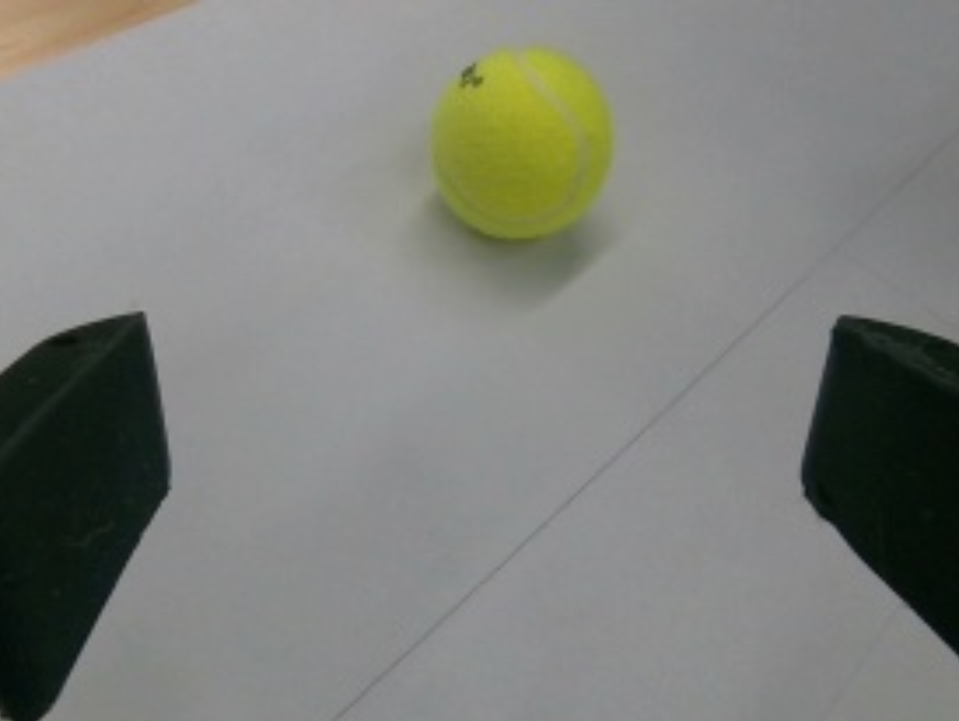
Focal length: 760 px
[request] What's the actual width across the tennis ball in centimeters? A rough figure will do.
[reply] 6
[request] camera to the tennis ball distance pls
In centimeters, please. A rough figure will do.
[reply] 25
